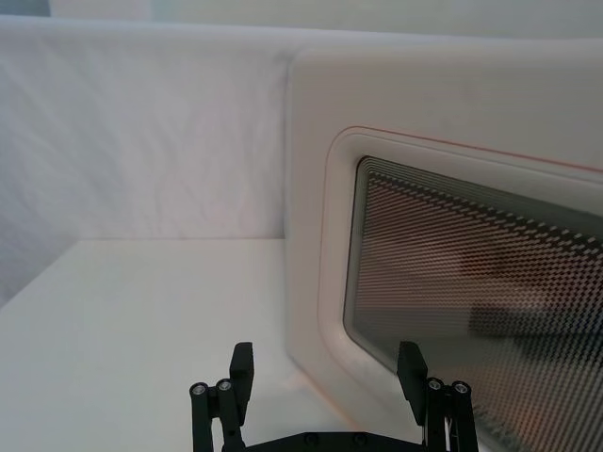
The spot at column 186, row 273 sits 0.48 meters from the camera.
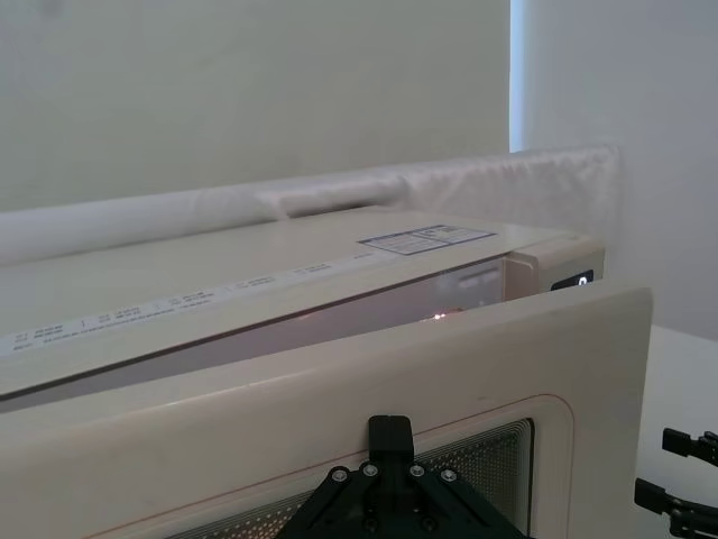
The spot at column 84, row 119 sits 0.47 meters from the camera.
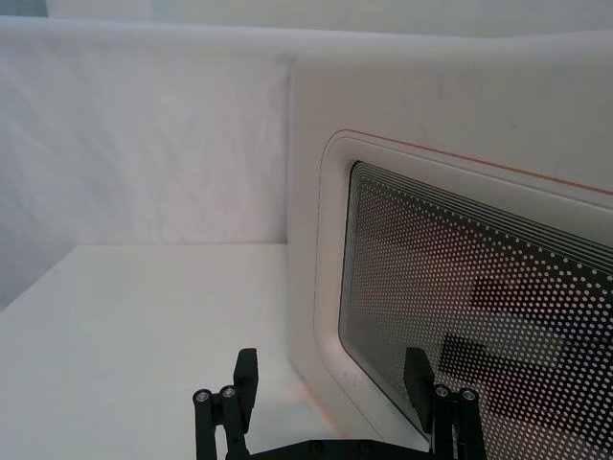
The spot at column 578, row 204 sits 0.12 meters from the camera.
